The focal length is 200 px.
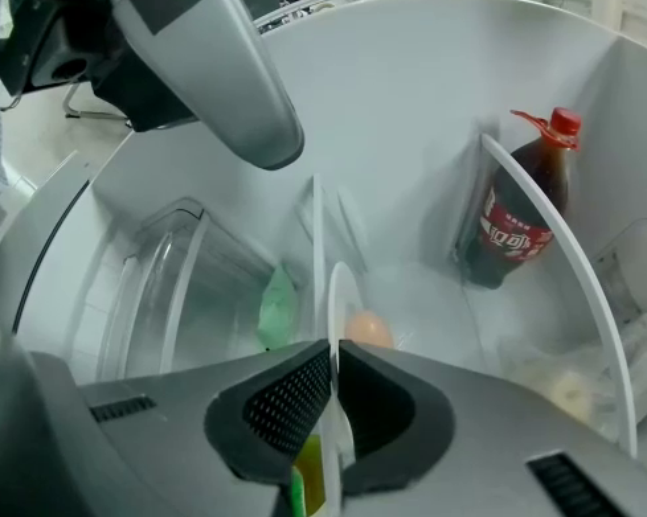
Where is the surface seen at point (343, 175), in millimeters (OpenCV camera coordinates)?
(22, -96, 218)

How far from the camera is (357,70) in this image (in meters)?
0.12

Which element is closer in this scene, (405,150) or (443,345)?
(405,150)

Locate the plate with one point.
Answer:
(342, 299)

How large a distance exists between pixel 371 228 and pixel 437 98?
196 mm

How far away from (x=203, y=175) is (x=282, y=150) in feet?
0.65

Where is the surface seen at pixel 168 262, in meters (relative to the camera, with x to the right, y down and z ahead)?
(-0.174, 0.006, 0.196)

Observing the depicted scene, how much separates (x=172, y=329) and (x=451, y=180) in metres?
0.37

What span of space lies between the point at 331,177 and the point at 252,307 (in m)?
0.35

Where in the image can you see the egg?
[368,329]

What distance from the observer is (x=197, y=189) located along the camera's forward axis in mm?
219

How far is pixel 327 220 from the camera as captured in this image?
27.9 cm

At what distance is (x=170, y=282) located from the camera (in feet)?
0.63

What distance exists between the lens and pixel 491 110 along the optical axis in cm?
13.5

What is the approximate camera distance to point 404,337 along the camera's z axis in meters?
0.35

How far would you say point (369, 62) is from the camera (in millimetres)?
117

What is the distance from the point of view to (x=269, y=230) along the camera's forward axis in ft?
0.96

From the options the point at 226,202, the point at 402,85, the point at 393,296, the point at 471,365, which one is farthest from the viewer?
the point at 393,296

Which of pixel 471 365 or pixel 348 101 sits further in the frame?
pixel 471 365

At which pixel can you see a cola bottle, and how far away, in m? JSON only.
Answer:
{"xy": [520, 201], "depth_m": 0.146}
